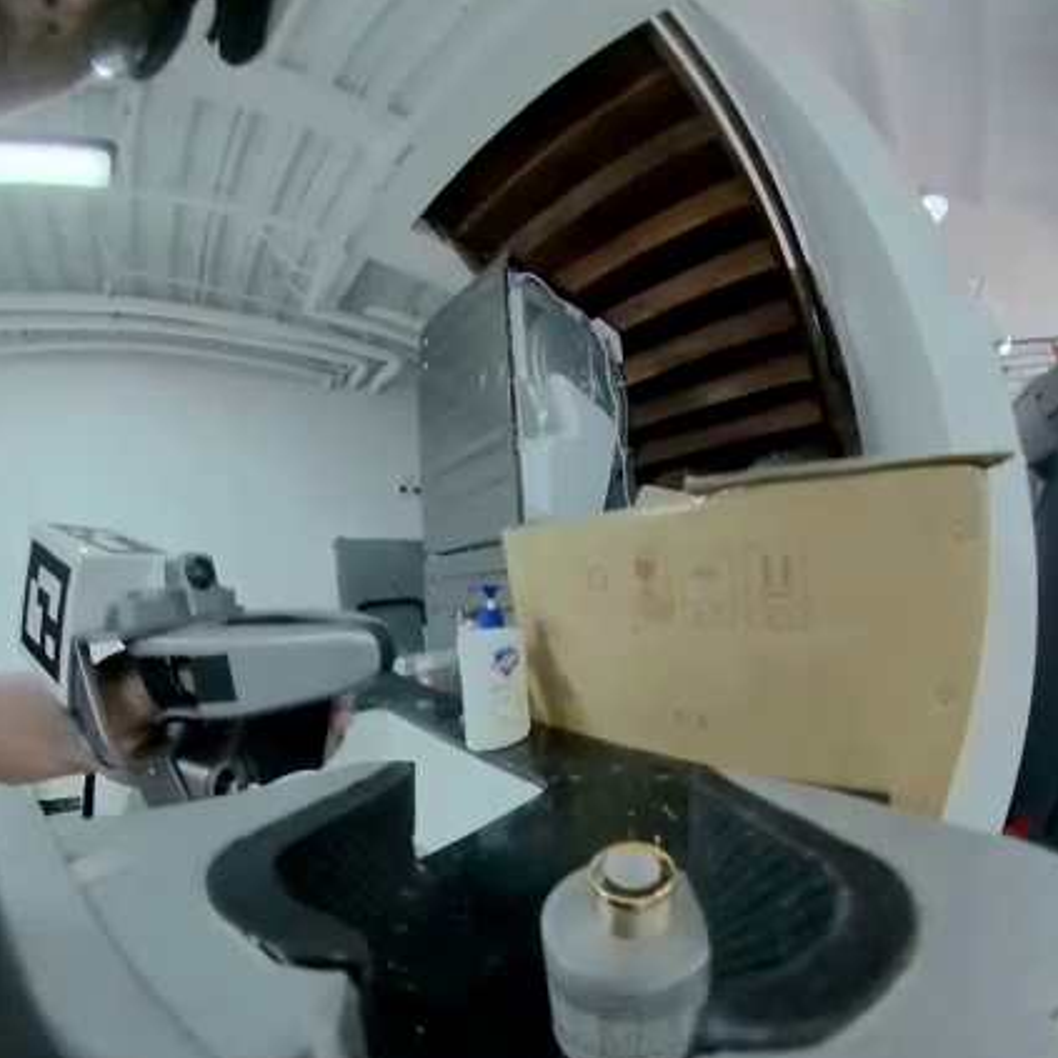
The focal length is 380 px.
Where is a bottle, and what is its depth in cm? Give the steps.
Position in the image: (488, 649)
Edge pixels: (461, 670), (523, 665)
Size in the image = √((523 − 461)² + (670 − 665)²) = 62 px
Physical size ≈ 7.7 cm
Depth = focal length × physical size / size in the image = 380 × 7.7 / 62 = 47.2 cm
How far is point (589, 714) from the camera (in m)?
0.46
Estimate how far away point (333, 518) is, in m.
2.26
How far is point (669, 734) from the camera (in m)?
0.38
